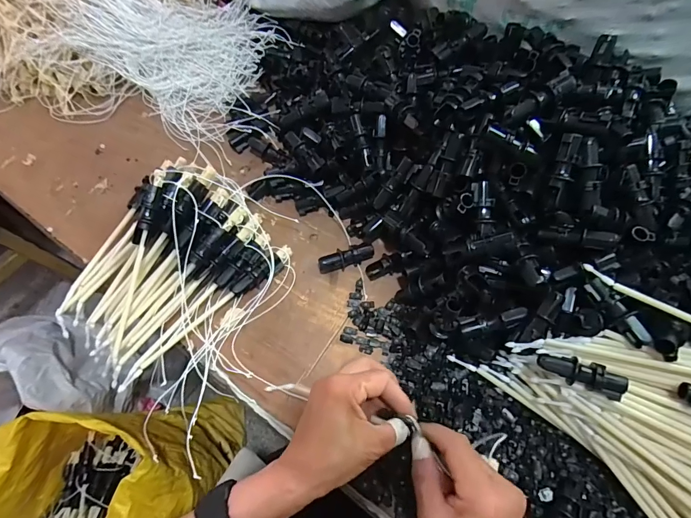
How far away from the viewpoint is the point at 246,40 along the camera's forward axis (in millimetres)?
589

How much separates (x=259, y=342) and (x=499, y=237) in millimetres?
274

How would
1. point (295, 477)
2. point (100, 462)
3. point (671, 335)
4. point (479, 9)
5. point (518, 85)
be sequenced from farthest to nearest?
point (100, 462) > point (479, 9) > point (518, 85) > point (671, 335) > point (295, 477)

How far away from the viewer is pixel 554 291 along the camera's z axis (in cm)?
37.0

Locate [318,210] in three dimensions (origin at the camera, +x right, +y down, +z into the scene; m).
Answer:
(-0.035, -0.063, 0.504)

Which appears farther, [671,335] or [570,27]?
[570,27]

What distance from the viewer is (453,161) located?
1.323 feet

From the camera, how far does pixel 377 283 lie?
18.34 inches

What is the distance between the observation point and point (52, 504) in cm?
68.9

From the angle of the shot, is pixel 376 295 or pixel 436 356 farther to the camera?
pixel 376 295

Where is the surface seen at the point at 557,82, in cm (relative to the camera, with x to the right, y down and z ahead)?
(19.8, -16.5, 36.5)

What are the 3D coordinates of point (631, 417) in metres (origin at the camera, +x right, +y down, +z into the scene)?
(0.244, 0.135, 0.333)

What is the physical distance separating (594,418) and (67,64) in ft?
2.535

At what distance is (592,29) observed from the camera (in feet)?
1.309

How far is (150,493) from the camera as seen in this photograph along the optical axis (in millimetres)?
510

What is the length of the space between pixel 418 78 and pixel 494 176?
15.0 cm

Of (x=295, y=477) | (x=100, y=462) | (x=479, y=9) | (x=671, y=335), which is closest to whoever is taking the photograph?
(x=295, y=477)

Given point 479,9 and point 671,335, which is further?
point 479,9

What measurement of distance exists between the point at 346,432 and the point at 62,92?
61.5cm

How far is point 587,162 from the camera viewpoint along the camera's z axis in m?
0.364

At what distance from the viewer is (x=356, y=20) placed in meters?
0.577

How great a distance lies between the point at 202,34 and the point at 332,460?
59.6cm

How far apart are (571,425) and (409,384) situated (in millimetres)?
153
